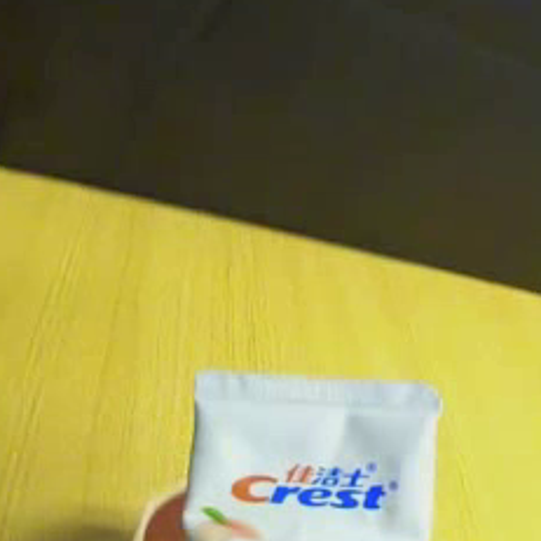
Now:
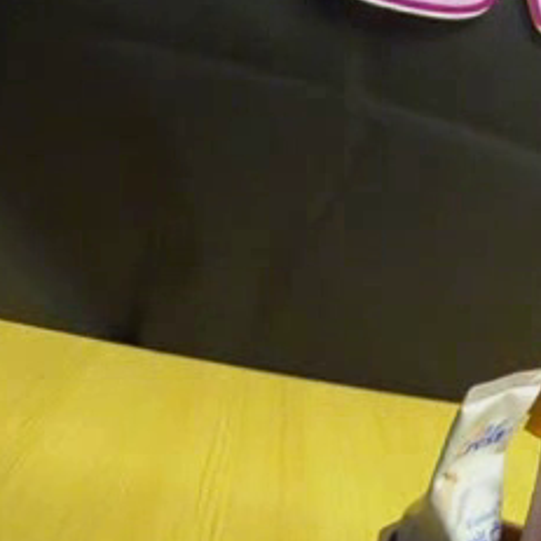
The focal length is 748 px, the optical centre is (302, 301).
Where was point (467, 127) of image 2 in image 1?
out of view
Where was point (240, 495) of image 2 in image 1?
[60, 367]
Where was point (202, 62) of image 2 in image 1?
out of view
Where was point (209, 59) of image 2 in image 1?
out of view
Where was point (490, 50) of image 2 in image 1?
out of view
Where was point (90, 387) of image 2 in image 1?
out of view
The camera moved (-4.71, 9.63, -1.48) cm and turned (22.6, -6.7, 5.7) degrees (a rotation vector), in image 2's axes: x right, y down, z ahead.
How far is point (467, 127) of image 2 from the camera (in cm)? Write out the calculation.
Match in image 1: out of view, so can't triangulate
Depth by eye ≈ 50.7 cm
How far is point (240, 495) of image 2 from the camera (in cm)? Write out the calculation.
Match in image 1: (60, 367)
Lens distortion: too large to triangulate
Depth by eye ≈ 40.2 cm
